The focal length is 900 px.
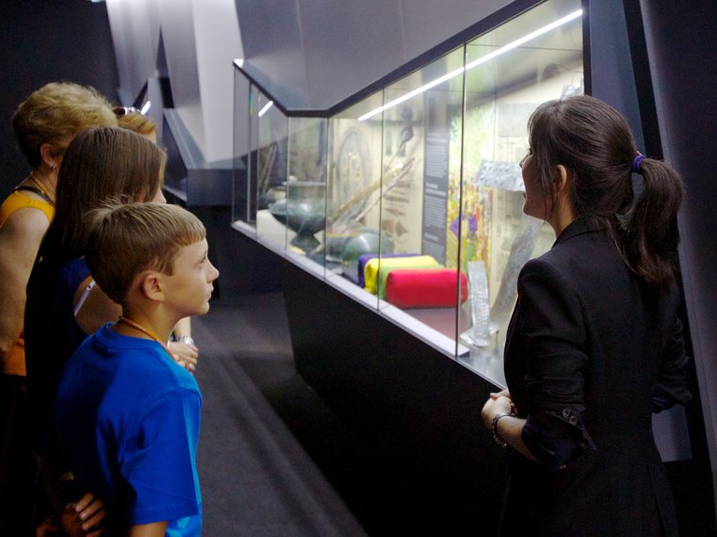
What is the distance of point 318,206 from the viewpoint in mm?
4988

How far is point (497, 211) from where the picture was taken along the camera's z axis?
2.69 m

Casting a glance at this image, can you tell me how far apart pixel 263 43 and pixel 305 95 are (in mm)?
1251

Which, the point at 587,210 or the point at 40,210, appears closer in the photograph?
the point at 587,210

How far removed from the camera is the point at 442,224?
3296 mm

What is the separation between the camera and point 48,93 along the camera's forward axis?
218 centimetres

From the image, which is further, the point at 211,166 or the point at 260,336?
the point at 211,166

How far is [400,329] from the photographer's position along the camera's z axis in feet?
11.4

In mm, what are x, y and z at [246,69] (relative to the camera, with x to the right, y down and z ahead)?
(-895, -1601, 7234)

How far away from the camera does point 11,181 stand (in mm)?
19411

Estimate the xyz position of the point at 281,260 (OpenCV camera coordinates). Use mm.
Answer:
(-493, -51, 5762)

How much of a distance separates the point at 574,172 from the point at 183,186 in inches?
332

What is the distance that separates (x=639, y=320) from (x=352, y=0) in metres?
5.50

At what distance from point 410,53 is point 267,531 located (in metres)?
3.49

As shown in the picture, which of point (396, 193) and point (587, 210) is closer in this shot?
point (587, 210)

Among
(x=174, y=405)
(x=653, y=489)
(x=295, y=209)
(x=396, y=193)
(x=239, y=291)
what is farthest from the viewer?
(x=239, y=291)

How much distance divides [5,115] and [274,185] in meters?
15.1

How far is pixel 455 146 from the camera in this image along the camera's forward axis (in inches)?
121

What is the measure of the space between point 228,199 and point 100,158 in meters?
7.33

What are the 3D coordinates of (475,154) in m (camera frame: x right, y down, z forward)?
(0.37, -0.36, 2.80)

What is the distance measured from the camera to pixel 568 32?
2225 mm

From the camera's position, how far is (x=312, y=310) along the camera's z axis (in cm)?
505

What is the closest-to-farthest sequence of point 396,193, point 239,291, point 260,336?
point 396,193
point 260,336
point 239,291
